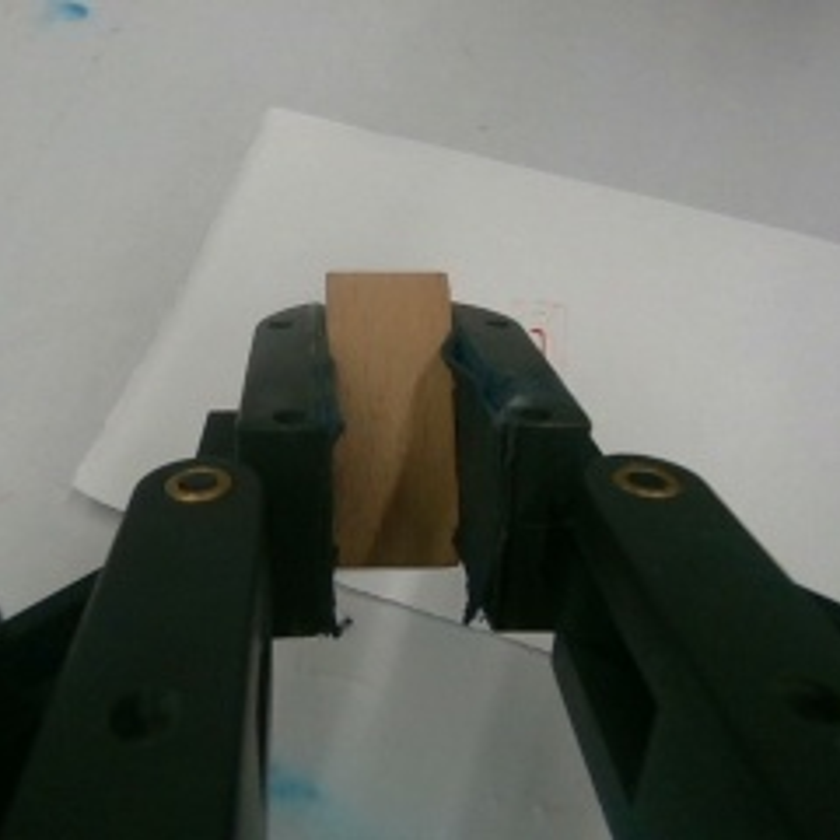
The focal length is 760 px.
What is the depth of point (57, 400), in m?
0.160
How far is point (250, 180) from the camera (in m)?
0.174
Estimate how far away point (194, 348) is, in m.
0.161
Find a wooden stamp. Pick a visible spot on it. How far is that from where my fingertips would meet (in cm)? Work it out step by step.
Where the fingertips would meet: at (377, 387), depth ≈ 10.8 cm
Wooden stamp: at (393, 411), depth ≈ 10.1 cm
Ahead = object depth − fingertip depth = 10.1 − 10.8 = -0.7 cm
Right of the fingertips ≈ 0.2 cm
Down from the fingertips ≈ 0.3 cm
Distance = √(ahead² + right² + down²) = √((-0.7)² + 0.2² + 0.3²) = 0.8 cm
